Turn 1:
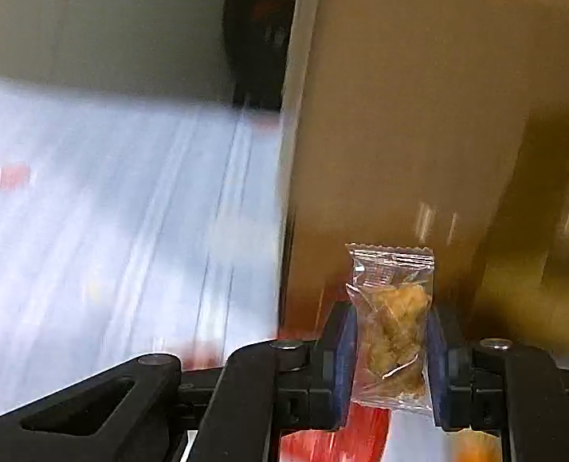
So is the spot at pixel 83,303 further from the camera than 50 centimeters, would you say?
No

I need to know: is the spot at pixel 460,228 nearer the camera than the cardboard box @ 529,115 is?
No

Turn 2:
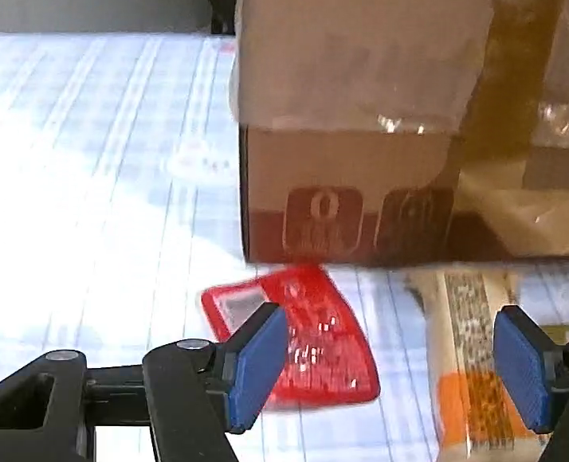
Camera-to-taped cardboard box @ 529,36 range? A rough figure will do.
22 centimeters

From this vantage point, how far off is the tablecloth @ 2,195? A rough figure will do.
33 centimeters

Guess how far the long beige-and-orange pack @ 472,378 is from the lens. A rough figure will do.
23 centimeters

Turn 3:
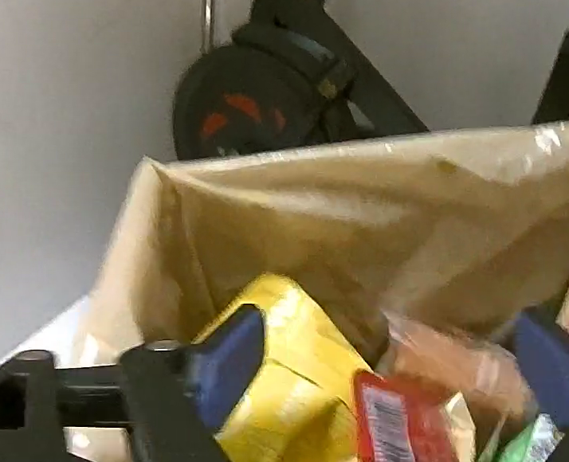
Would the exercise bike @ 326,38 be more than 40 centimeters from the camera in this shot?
Yes

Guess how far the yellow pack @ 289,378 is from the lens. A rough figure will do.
20 centimeters

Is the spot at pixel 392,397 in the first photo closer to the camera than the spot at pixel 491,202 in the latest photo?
Yes

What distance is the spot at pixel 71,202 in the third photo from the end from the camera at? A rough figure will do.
41 centimeters

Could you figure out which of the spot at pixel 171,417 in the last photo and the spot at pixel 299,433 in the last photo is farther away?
The spot at pixel 299,433 in the last photo

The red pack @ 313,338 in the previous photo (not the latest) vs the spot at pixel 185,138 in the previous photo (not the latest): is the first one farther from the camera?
No

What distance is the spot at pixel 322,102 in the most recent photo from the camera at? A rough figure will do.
107 centimeters

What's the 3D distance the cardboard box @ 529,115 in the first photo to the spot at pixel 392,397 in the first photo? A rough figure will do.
16 centimeters

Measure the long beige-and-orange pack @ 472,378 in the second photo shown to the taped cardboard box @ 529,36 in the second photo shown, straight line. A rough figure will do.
14 centimeters

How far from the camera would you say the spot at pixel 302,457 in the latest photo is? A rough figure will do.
20 centimeters

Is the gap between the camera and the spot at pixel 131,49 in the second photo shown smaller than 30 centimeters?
No

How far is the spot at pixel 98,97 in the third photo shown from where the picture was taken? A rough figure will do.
120 centimeters

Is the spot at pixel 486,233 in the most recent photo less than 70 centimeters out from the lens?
Yes

